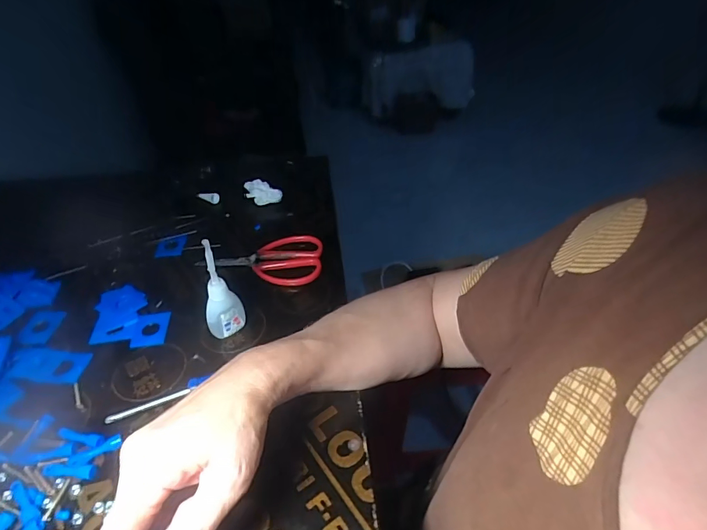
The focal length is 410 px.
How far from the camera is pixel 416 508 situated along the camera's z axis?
44.2 cm

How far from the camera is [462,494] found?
0.267 metres

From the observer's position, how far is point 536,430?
0.234 metres

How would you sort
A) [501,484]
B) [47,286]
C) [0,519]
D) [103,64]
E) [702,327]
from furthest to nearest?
[103,64]
[47,286]
[0,519]
[501,484]
[702,327]

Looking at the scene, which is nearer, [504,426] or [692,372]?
[692,372]

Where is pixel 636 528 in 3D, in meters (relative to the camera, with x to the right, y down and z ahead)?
(0.115, 0.107, 0.168)

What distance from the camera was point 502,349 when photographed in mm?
308

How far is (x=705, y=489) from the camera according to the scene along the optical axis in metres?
0.154

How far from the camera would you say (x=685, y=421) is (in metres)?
0.170

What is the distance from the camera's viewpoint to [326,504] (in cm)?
28.9

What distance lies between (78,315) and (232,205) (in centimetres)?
22.6

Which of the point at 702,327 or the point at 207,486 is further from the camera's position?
the point at 207,486

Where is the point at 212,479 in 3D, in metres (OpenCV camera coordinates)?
(-0.079, 0.119, 0.230)

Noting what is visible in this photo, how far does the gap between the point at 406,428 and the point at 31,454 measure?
0.787 metres

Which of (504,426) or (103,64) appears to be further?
(103,64)

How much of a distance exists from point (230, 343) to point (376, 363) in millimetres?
150

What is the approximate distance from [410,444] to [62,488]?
31.47 inches

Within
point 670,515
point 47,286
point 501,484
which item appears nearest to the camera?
point 670,515

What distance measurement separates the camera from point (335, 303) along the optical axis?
17.05 inches

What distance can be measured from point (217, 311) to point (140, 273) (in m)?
0.150

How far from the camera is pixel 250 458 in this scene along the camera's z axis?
0.241 m

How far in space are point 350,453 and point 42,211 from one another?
600mm

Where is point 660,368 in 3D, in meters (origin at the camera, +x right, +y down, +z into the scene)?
(0.140, 0.047, 0.189)
